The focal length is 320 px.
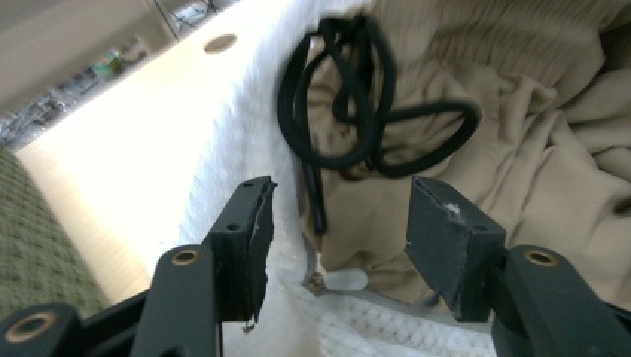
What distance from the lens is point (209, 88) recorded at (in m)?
0.376

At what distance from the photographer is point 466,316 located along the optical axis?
7.0 centimetres

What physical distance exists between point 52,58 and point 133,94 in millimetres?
1156

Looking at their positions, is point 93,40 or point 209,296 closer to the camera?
point 209,296

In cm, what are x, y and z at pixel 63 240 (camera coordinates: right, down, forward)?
(-19.4, 4.7, 24.6)

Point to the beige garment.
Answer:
(521, 127)

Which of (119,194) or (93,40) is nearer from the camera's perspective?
(119,194)

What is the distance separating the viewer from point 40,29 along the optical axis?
115.6cm

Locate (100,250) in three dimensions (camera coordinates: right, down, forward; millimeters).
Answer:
(-175, 59, 261)

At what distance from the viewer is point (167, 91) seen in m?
0.393

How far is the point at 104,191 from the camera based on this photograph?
30.5cm

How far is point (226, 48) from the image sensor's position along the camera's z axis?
42.9 centimetres

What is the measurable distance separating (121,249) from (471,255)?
0.270 m

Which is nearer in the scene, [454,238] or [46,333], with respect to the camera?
[46,333]

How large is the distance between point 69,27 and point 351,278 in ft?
5.042

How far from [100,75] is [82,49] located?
0.748m

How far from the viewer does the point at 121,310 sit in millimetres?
62

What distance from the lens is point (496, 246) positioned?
6.7 cm
